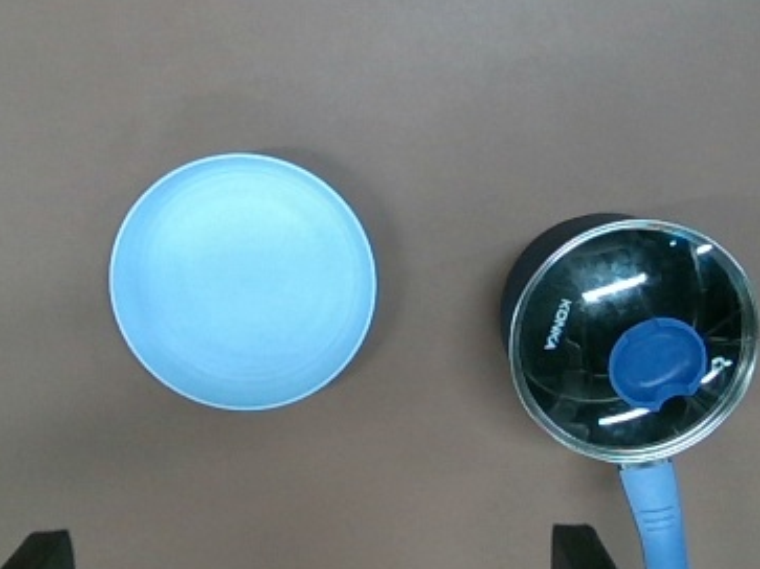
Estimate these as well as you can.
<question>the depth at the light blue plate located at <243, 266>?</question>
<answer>Around 632 millimeters.</answer>
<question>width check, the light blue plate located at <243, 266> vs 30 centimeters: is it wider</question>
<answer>No.</answer>
